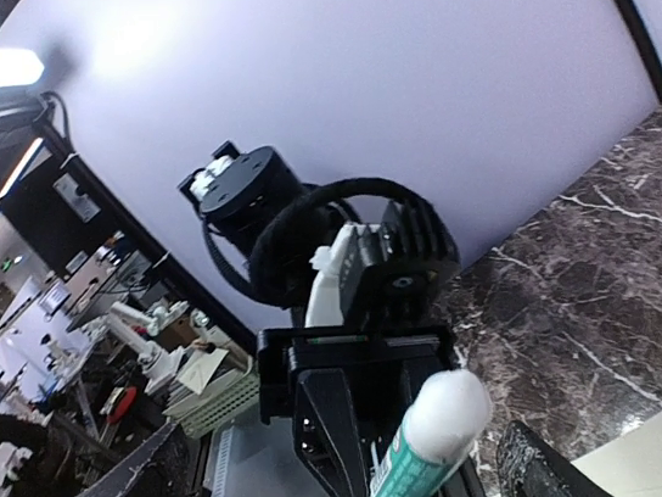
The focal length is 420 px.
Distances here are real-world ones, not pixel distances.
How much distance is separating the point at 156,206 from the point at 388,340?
1.989ft

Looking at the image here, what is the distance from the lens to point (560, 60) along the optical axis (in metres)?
0.634

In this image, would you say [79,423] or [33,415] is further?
[79,423]

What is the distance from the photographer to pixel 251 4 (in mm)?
577

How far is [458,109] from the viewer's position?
661mm

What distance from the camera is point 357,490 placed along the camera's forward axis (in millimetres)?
146

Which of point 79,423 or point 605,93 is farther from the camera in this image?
point 79,423

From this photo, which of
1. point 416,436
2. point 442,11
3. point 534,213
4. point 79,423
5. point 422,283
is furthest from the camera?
point 79,423

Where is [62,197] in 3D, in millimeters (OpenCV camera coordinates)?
(-560, -101, 744)

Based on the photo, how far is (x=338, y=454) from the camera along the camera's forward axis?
15.5 cm

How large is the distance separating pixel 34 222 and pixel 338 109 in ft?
2.095

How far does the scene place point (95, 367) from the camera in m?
3.189

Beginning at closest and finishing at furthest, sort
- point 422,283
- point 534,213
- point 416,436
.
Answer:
1. point 416,436
2. point 422,283
3. point 534,213

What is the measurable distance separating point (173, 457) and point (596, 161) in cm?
87.3

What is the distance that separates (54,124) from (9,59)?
0.182m

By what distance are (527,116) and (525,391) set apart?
48.1cm

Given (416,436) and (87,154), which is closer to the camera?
(416,436)

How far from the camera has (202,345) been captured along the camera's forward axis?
920 millimetres

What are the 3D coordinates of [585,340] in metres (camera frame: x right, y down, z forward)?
(0.314, 0.116, 0.442)

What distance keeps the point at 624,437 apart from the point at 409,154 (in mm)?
534

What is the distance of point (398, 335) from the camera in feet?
0.679

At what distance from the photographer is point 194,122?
2.112ft

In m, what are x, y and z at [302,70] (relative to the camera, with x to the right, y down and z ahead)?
(-0.047, -0.284, 0.625)
